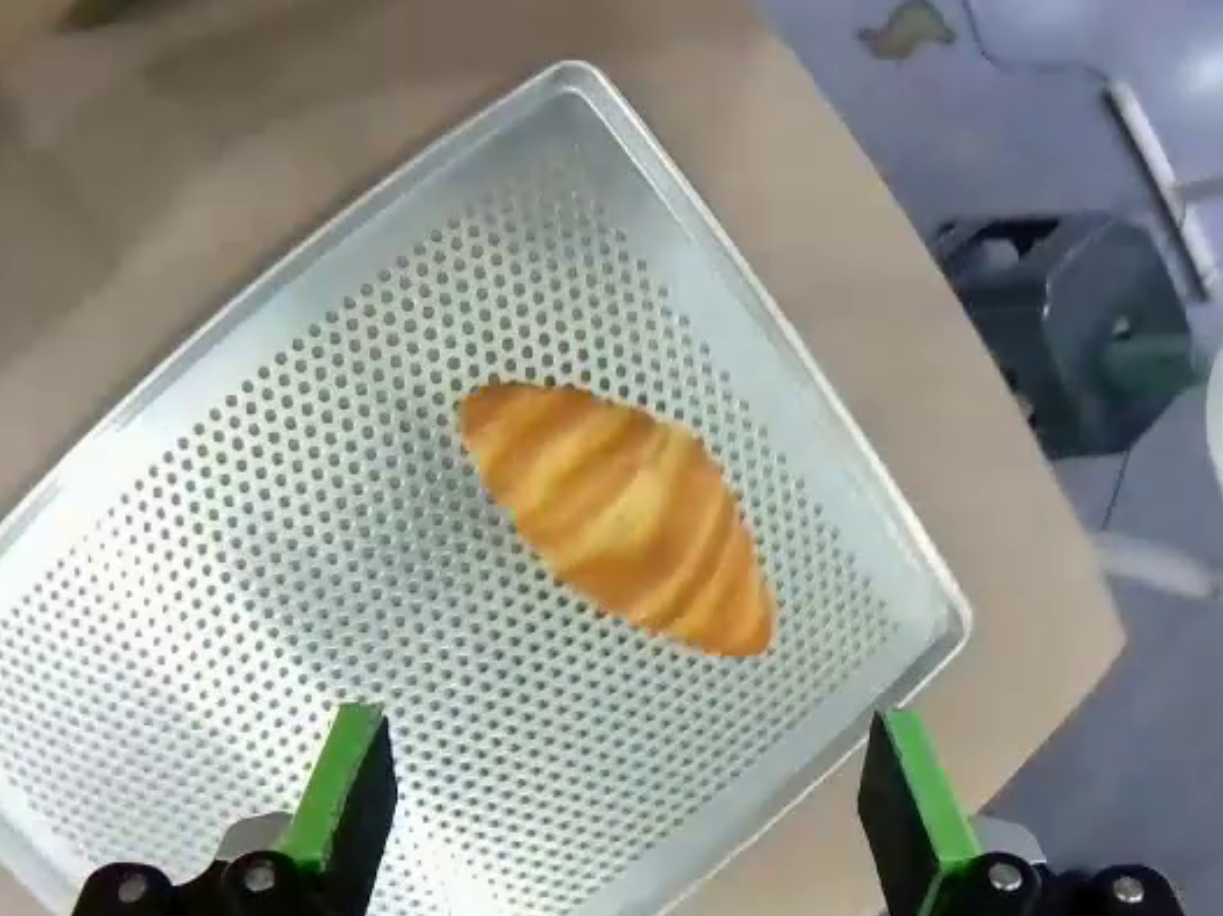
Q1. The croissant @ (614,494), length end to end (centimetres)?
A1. Around 11.5 centimetres long.

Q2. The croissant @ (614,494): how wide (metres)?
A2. Approximately 0.064 metres.

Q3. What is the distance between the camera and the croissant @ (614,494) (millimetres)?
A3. I'd estimate 278 millimetres.

